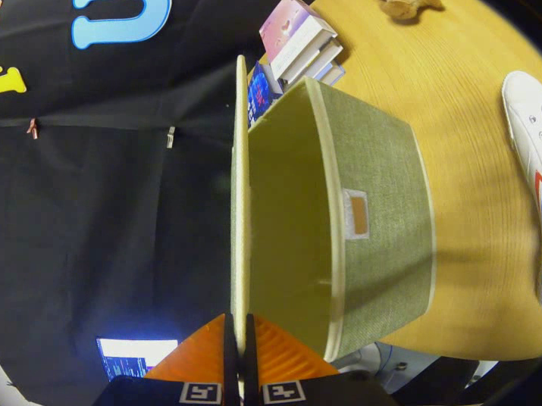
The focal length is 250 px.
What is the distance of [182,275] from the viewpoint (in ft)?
3.235

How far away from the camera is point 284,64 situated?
38.0 cm

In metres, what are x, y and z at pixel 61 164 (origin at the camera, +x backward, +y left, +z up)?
(-0.837, 0.951, 0.225)

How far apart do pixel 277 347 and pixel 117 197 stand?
1.080 meters

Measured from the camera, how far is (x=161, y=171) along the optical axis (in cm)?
103.8

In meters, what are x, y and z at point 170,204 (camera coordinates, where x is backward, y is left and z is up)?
(-1.028, 0.436, -0.006)

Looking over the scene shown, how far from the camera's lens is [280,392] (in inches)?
2.30

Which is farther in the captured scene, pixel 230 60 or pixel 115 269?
pixel 115 269

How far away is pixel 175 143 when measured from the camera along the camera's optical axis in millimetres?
1079

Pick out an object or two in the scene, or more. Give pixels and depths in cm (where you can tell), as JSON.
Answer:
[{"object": "box", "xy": [356, 236], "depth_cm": 17.8}, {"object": "lid", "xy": [239, 198]}]

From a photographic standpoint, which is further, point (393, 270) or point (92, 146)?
point (92, 146)

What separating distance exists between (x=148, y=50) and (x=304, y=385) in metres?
0.951

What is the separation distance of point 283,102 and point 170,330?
111.9cm

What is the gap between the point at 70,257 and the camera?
0.791 m

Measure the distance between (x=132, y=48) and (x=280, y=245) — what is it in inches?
32.73

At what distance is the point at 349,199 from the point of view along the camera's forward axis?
0.593 feet

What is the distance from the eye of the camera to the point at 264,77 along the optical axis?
50.4 centimetres

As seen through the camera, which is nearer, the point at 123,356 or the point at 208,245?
the point at 123,356
